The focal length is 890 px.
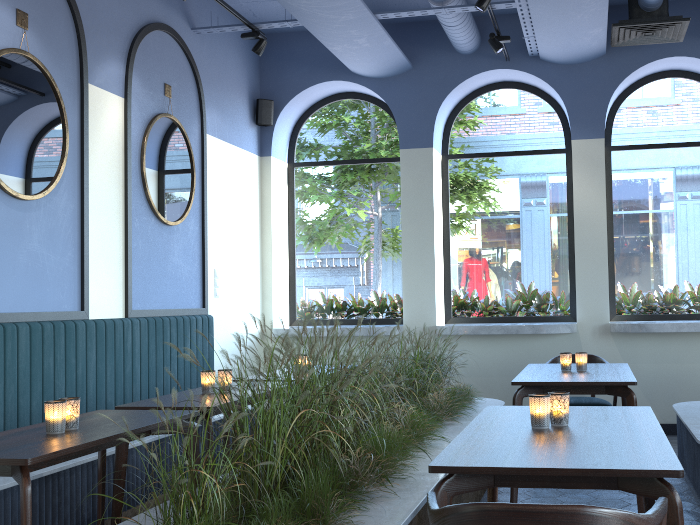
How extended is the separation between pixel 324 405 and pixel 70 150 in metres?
3.20

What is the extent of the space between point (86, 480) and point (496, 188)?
17.1 ft

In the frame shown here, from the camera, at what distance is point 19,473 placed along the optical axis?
2898 millimetres

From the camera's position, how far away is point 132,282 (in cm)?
636

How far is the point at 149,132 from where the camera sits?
660cm

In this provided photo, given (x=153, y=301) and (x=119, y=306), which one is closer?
(x=119, y=306)

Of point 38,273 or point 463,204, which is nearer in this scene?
point 38,273

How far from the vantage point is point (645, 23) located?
7017 mm

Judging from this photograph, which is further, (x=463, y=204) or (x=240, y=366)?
(x=463, y=204)

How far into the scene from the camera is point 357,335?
8.17 metres

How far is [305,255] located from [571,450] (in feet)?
21.7

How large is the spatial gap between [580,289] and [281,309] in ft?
9.74

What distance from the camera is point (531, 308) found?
336 inches

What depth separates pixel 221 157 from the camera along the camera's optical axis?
791cm

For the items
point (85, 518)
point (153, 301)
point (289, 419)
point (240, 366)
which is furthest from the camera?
point (240, 366)

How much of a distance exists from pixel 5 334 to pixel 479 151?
16.9 feet

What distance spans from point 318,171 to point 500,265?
2115 mm

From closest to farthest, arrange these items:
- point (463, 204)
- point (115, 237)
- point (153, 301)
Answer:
point (115, 237) → point (153, 301) → point (463, 204)

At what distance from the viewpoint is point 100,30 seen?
6.05 meters

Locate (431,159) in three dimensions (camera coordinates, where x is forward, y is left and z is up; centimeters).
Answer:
(836, -77, 98)

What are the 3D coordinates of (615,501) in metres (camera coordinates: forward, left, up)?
(5.23, -1.59, -1.44)

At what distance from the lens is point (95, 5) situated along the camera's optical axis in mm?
6000

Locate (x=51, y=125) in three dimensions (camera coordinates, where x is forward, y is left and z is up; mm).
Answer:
(5467, 1784, 822)
